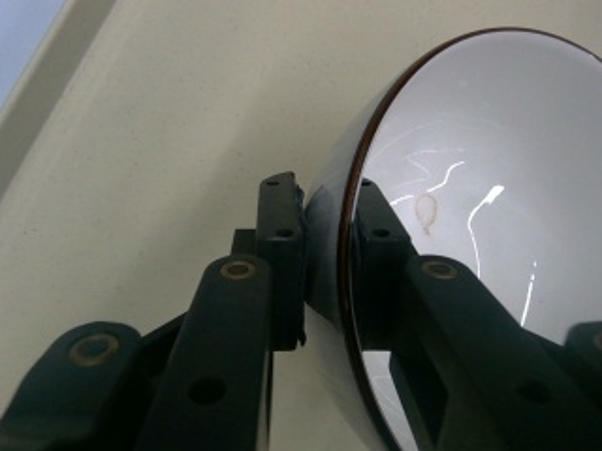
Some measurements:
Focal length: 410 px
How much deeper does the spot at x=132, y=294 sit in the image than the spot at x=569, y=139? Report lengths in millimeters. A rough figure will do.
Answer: 27 millimeters
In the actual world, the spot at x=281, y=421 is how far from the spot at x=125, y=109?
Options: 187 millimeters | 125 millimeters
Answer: 125 millimeters
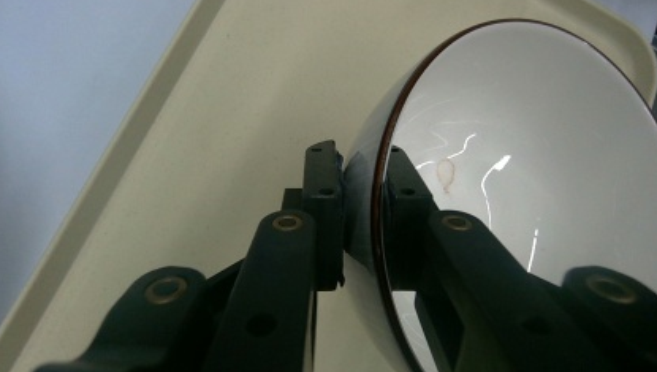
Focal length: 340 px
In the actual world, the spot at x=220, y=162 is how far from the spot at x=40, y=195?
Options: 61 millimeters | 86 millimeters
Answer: 86 millimeters
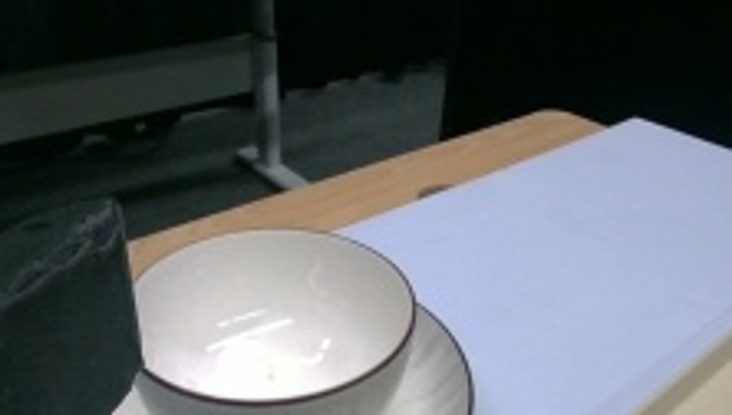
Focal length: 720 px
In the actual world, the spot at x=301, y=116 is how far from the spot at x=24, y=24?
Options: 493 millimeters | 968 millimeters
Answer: 968 millimeters
